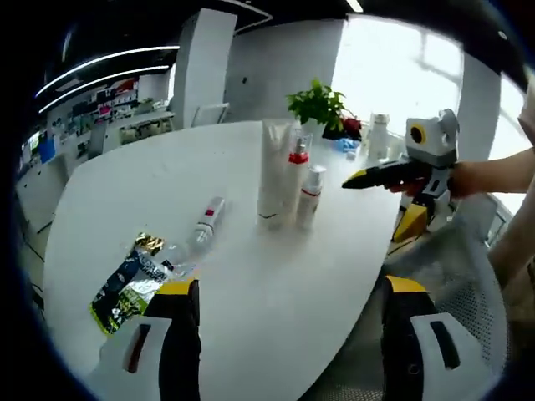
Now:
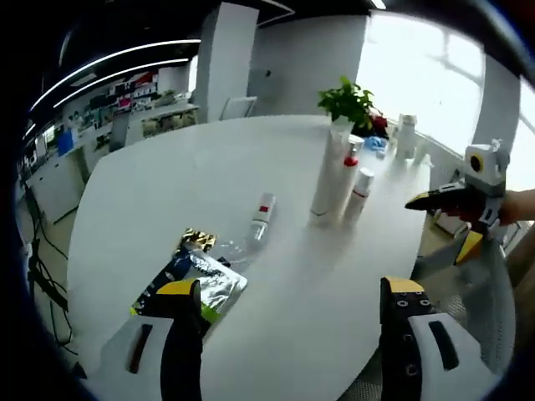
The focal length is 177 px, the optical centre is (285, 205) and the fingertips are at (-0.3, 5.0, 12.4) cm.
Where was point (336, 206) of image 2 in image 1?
[286, 208]
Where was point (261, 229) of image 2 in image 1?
[204, 233]
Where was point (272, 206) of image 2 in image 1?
[219, 210]
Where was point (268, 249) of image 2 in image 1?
[213, 252]
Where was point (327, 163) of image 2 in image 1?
[267, 160]
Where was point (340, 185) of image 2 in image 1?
[289, 185]
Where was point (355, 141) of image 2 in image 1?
[303, 136]
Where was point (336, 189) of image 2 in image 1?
[284, 189]
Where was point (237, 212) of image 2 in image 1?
[188, 216]
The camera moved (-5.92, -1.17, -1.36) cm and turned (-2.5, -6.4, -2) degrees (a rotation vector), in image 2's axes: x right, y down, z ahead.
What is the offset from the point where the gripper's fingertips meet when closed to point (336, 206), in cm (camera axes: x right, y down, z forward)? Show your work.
Same point in image 1: (286, 208)
Lens distortion: small
Corrected for the turn = (286, 208) rotated by (2.5, 6.4, 2) degrees = (306, 201)
Shift in x = 306 - 336 = -30 px
Pixels from centre = 306 - 285 = 21 px
Depth = (focal length × move right - pixels from centre × move ahead) / shift = (177 × (-5.92) - 21 × (-1.36)) / (-30) = (-1047.84 - (-28.56)) / (-30) = -1019.28 / (-30) = 34.0 cm
Right of the camera ≈ 10.1 cm
Down from the camera ≈ 0.3 cm
From the fingertips = (right, down, depth) - fingertips = (10.1, 0.3, 34.0) - (-0.3, 5.0, 12.4) = (10.4, -4.7, 21.6) cm
If I closed now, would that point be between the fingertips? no
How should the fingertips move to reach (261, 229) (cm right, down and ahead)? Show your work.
Same point in image 1: (204, 233)
Lens distortion: too large to triangulate
Depth ≈ 27.7 cm
Right of the camera ≈ -3.8 cm
Down from the camera ≈ 3.9 cm
From the fingertips = (right, down, depth) - fingertips = (-3.8, 3.9, 27.7) - (-0.3, 5.0, 12.4) = (-3.5, -1.1, 15.3) cm
If I closed now, would that point be between the fingertips? no
